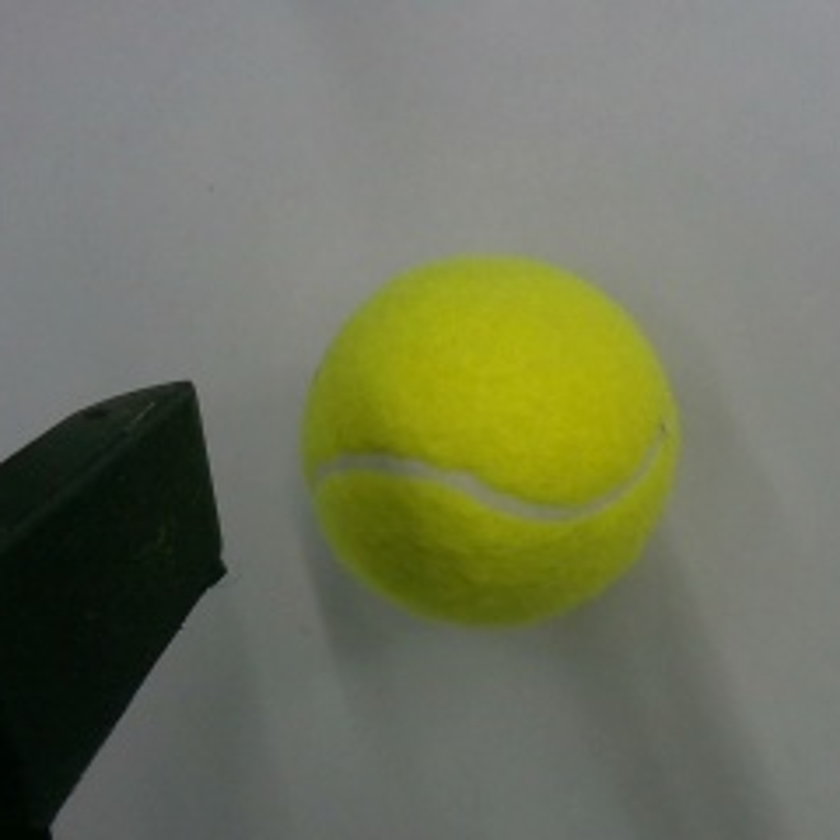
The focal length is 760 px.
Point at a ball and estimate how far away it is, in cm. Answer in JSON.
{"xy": [488, 442], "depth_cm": 10.8}
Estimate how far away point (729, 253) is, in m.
0.191
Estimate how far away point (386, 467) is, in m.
0.111
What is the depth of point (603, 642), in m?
0.162
